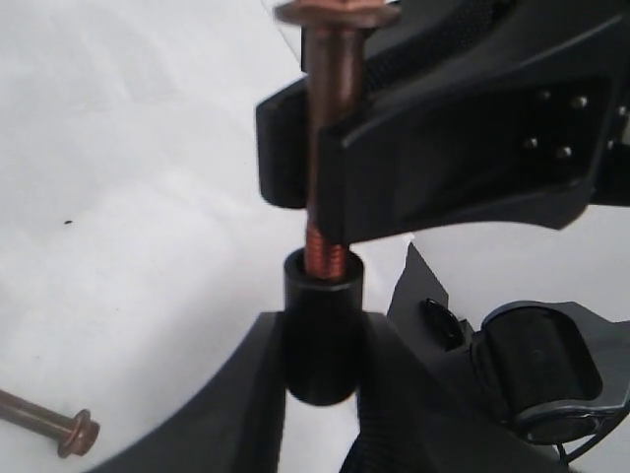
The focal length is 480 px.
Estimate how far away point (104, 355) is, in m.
0.239
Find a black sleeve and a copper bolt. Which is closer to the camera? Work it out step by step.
Black sleeve: at (322, 330), depth: about 10.0 cm
Copper bolt: at (333, 81), depth: about 7.9 cm
Depths: 7.9 < 10.0
Closer: copper bolt
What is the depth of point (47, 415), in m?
0.200
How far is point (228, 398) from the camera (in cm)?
7.8
